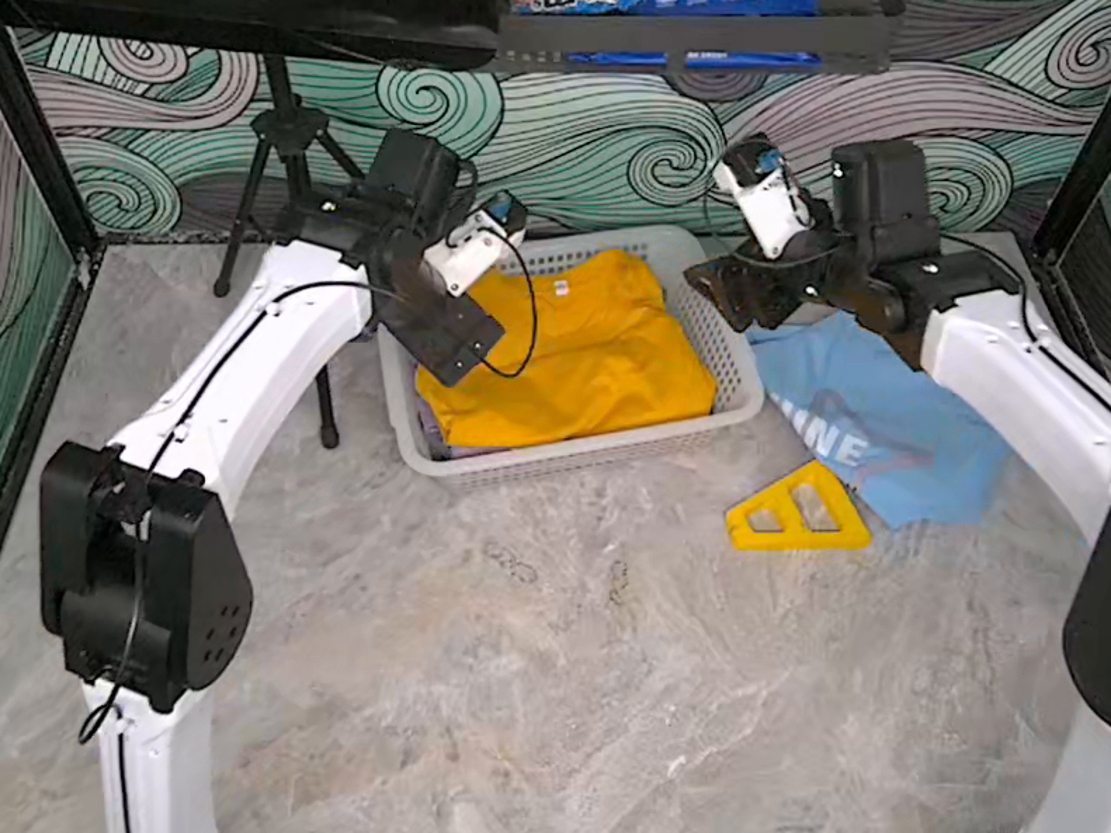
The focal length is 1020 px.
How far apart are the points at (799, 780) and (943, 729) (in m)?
0.139
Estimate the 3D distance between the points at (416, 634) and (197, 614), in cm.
43.3
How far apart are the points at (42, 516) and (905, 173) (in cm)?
56.9
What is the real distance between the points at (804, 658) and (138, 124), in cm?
90.0
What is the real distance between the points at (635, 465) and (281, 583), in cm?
35.8
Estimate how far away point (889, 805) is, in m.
0.826
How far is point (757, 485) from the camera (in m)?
1.010
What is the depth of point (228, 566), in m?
0.526
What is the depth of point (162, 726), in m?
0.548
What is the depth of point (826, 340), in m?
1.117
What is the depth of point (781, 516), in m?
0.988
